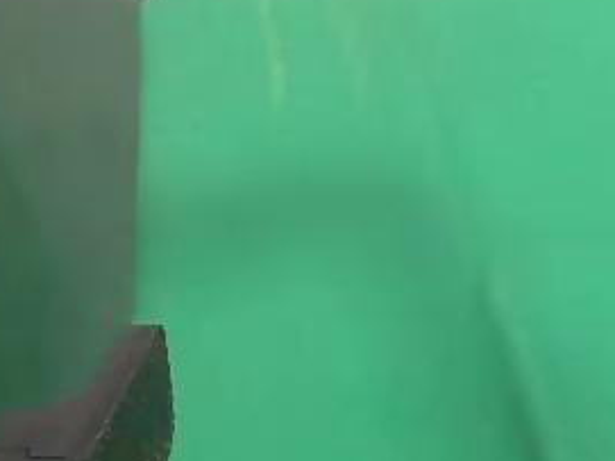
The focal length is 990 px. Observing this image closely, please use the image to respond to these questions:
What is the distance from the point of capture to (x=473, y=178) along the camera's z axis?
2.520ft

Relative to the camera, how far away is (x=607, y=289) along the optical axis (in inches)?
26.27

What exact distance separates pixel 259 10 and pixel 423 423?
513 millimetres

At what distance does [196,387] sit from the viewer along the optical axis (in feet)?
2.190

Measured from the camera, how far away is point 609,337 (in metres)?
0.636

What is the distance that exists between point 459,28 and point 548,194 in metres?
0.241

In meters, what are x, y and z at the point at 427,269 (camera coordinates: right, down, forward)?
(0.087, 0.028, 0.706)

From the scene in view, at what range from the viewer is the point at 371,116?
33.16 inches

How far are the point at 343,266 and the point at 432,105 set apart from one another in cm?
19.5

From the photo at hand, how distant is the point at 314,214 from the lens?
765 mm

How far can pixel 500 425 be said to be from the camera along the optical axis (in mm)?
601

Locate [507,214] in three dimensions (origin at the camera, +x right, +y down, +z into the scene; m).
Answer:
(0.151, -0.012, 0.735)

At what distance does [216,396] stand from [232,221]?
0.163 m

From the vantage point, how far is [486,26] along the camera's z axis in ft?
3.001

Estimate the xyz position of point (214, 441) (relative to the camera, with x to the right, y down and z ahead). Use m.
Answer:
(-0.058, 0.135, 0.633)

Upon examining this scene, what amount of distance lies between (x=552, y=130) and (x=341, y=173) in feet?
0.575

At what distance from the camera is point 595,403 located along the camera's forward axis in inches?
23.63
